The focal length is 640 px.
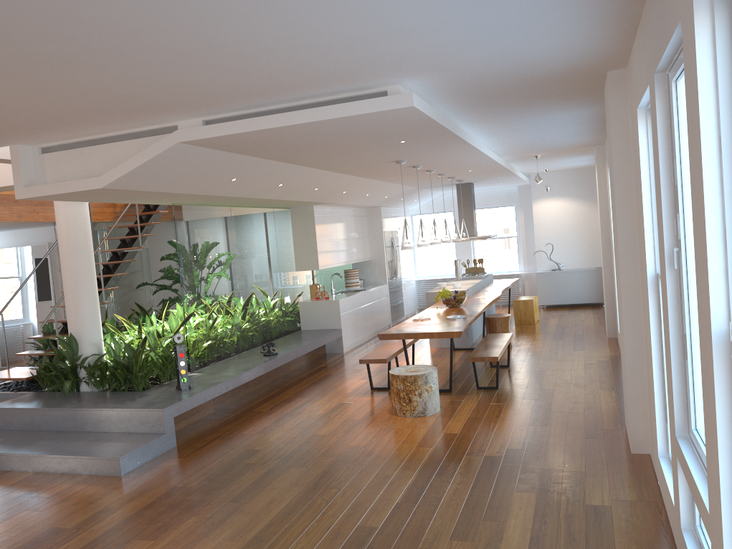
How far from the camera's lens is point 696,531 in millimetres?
2949

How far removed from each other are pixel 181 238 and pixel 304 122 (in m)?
3.24

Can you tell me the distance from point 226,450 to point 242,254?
11.3ft

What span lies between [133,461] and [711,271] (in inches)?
182

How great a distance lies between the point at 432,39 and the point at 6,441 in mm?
5124

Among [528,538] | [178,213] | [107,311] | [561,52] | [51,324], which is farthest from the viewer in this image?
[107,311]

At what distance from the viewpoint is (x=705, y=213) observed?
1.90 m

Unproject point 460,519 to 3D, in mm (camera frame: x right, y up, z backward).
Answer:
(558, -1449, -3750)

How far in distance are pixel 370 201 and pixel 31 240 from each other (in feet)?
19.1

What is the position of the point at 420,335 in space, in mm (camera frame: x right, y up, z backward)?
(551, -613, -6431)

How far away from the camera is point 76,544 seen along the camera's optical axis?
12.7 ft

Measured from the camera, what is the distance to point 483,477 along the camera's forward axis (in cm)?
435

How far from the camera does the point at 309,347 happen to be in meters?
8.48

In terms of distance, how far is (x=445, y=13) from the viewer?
9.65ft

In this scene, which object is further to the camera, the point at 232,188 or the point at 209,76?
the point at 232,188

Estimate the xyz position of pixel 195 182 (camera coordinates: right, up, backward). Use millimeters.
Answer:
(-1554, 839, -5792)

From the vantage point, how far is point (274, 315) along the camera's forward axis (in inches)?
357

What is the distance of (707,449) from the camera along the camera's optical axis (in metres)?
2.14

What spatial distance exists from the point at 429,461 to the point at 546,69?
290 centimetres

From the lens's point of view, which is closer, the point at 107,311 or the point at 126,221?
the point at 107,311

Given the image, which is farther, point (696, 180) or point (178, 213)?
point (178, 213)

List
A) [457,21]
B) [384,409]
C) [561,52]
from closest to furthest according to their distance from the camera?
[457,21], [561,52], [384,409]

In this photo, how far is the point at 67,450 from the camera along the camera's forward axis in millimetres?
5311
